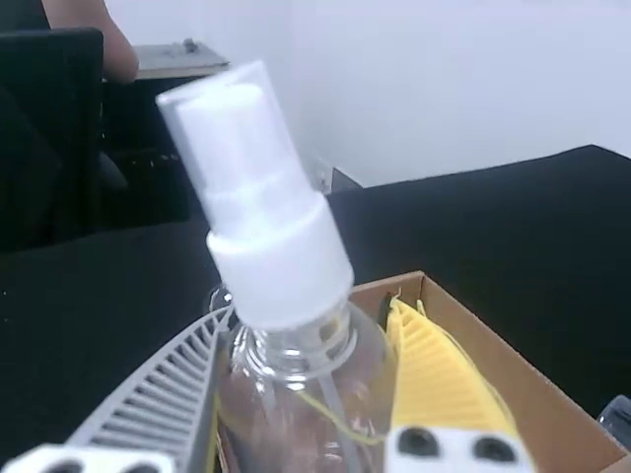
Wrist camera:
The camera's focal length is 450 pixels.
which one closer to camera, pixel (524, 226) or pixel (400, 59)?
pixel (524, 226)
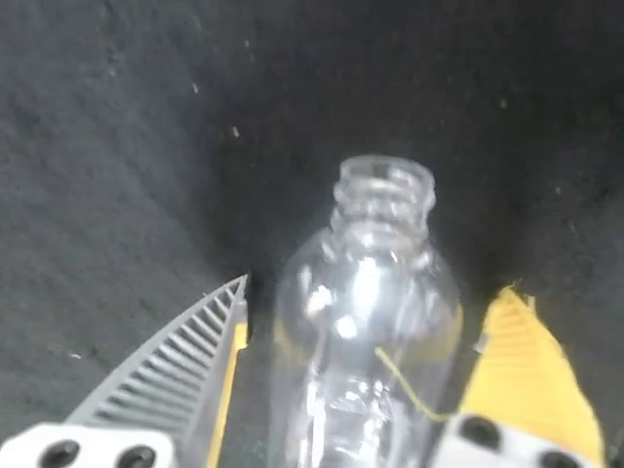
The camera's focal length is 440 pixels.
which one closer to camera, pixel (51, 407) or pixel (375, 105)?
pixel (375, 105)
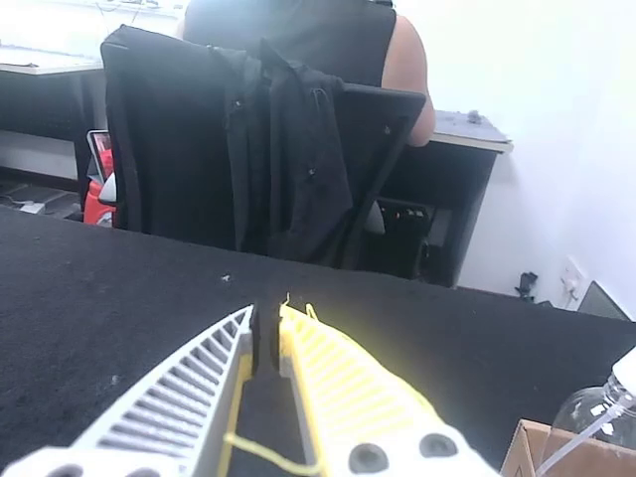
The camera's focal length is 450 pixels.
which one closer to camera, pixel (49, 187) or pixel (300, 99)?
pixel (300, 99)
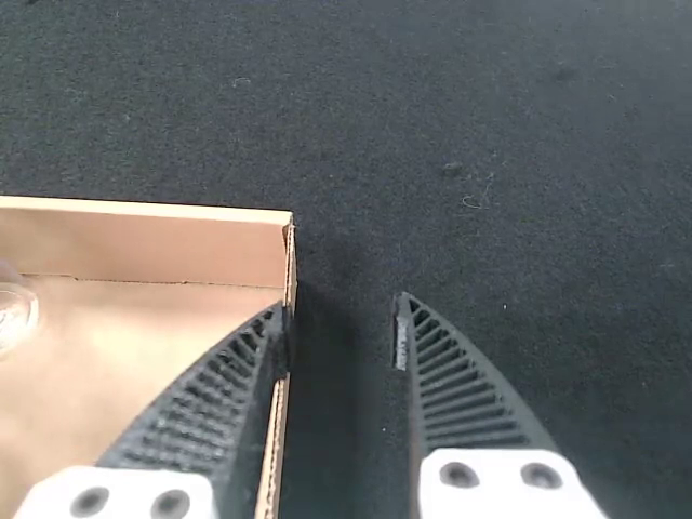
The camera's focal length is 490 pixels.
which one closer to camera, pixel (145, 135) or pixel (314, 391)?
pixel (314, 391)
